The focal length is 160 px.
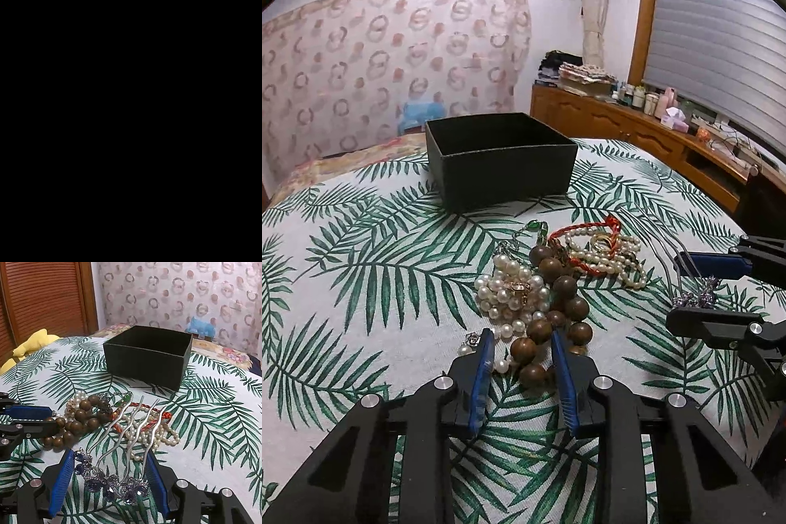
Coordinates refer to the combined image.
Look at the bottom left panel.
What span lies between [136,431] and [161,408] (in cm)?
5.3

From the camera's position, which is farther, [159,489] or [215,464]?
[215,464]

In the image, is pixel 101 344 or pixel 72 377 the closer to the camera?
pixel 72 377

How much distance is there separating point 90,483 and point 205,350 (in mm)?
1276

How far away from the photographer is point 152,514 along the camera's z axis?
105 mm

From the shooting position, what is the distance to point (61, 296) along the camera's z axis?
3.287ft

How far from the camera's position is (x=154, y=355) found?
0.218m

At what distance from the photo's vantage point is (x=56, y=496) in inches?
2.45

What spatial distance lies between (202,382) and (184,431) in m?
0.116

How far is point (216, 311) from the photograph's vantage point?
1589 mm

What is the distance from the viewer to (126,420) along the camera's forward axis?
19.0 cm

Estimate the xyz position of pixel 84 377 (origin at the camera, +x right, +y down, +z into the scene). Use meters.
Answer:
(-0.082, -0.029, 0.274)

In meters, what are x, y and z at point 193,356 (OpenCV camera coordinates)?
(0.143, -0.084, 0.336)

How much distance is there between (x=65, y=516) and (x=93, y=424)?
102 millimetres

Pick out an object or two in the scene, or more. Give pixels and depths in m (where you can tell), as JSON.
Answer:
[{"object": "silver hair comb", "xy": [111, 489], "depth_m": 0.093}, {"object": "bracelet", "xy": [81, 416]}]

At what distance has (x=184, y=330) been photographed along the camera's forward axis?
75.35 inches

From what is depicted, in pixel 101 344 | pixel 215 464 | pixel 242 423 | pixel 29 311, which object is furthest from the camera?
pixel 29 311

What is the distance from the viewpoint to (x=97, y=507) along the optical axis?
0.110 m
